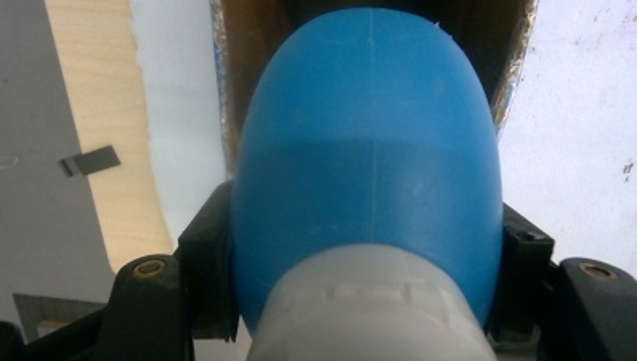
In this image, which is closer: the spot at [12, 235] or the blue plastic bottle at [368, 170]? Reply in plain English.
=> From the camera's viewpoint, the closer of the spot at [12, 235] and the blue plastic bottle at [368, 170] is the blue plastic bottle at [368, 170].
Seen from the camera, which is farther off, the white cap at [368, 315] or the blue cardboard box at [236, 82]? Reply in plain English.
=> Of the white cap at [368, 315] and the blue cardboard box at [236, 82], the more distant from the viewpoint is the blue cardboard box.
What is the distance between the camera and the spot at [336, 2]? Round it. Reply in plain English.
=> Looking through the camera, the spot at [336, 2] is about 26 centimetres away.
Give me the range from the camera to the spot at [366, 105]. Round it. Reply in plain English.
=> From the lens, the spot at [366, 105] is about 7 centimetres away.
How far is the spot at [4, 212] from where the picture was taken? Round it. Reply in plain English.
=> In camera coordinates, the spot at [4, 212] has a depth of 111 centimetres.
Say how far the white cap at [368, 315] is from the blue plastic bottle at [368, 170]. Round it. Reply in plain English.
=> The segment joining the white cap at [368, 315] and the blue plastic bottle at [368, 170] has a length of 3 centimetres.
